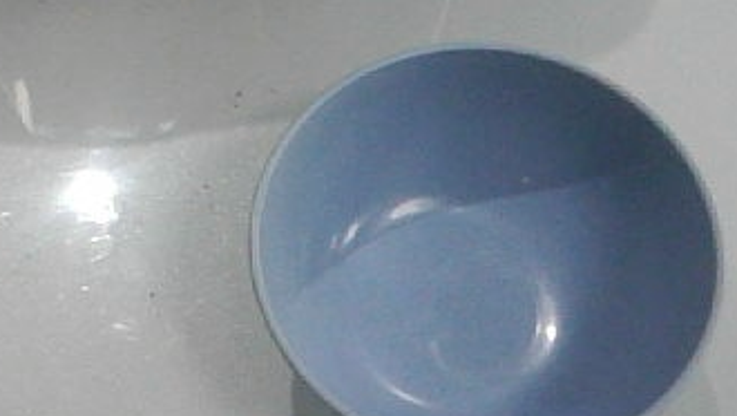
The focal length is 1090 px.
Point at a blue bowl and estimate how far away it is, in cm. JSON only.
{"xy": [487, 235], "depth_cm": 37.0}
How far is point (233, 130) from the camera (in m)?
0.40
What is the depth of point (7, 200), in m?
0.39
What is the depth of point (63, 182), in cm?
39.3
